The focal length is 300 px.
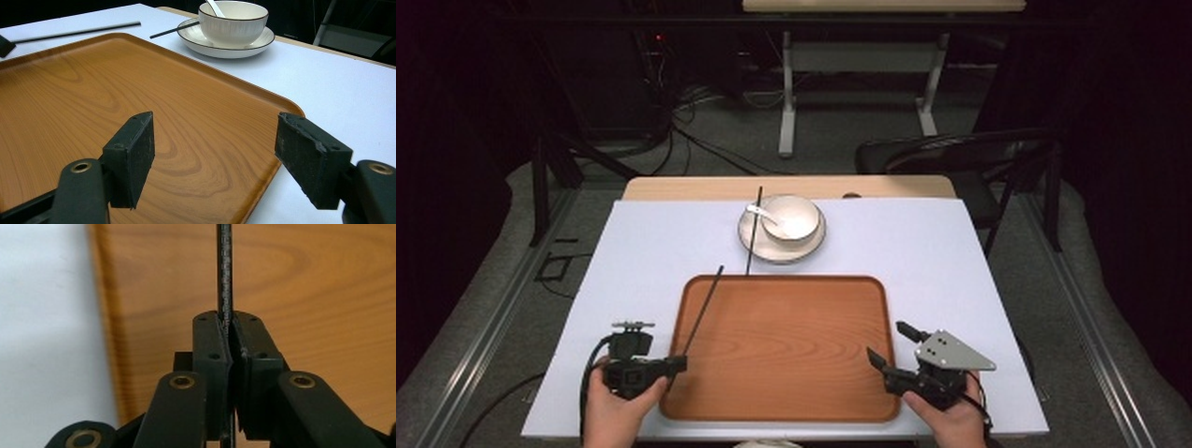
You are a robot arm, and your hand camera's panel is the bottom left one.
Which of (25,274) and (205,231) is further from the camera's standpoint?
(205,231)

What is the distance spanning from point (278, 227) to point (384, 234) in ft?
0.288

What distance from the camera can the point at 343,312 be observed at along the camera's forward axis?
17.4cm

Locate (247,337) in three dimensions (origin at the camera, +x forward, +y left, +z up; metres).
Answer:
(0.089, -0.015, 0.000)

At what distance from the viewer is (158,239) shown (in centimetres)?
14.2

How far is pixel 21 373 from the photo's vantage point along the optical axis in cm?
11.6

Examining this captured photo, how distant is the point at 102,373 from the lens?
0.127 meters

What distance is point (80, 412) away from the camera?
121 millimetres

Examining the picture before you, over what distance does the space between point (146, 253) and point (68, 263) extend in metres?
0.034

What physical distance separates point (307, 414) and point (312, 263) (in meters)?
0.133

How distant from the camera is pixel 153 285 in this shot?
13.7 cm

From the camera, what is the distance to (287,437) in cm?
7.0

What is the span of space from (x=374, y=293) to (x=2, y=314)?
0.201 metres

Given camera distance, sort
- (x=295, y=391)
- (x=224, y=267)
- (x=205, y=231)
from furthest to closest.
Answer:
(x=205, y=231) → (x=224, y=267) → (x=295, y=391)

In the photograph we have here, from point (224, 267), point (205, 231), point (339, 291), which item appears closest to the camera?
point (224, 267)

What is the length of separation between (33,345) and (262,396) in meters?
0.092

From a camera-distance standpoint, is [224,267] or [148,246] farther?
[148,246]

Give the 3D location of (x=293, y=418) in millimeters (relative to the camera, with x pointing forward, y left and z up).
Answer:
(64, -21, -18)

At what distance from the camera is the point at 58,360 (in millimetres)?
122

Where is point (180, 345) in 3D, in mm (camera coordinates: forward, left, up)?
(136, 8, -4)

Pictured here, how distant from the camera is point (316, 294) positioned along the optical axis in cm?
16.9

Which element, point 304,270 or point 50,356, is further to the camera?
point 304,270
